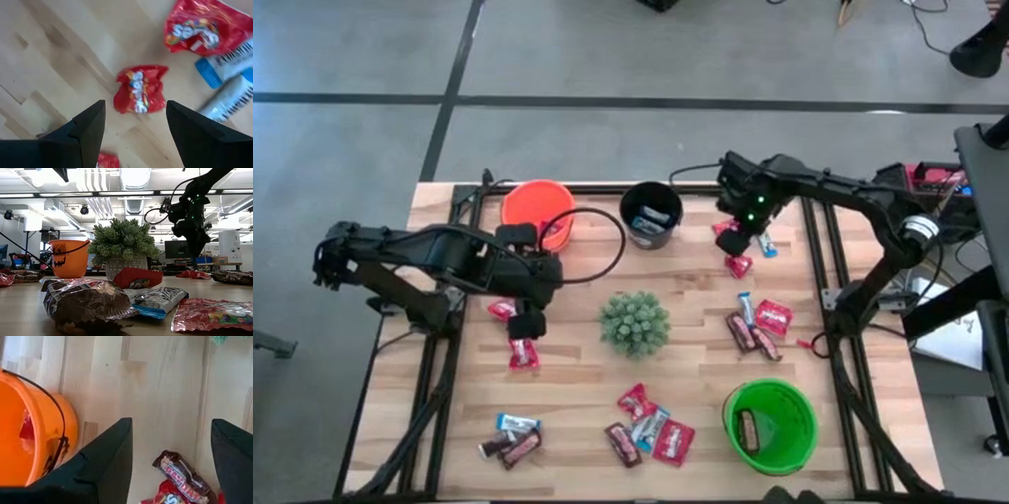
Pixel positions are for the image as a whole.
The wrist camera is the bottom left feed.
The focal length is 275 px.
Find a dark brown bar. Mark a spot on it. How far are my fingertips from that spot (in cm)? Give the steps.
Where the fingertips would meet: pixel (173, 430), depth ≈ 11.0 cm
Dark brown bar: pixel (185, 474), depth ≈ 34.3 cm
Ahead = object depth - fingertip depth = 34.3 - 11.0 = 23.3 cm
Right of the fingertips ≈ 3.7 cm
Down from the fingertips ≈ 9.7 cm
Distance = √(ahead² + right² + down²) = √(23.3² + 3.7² + 9.7²) = 25.5 cm
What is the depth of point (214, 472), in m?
0.36
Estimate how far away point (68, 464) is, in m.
0.07
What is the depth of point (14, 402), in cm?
39.5
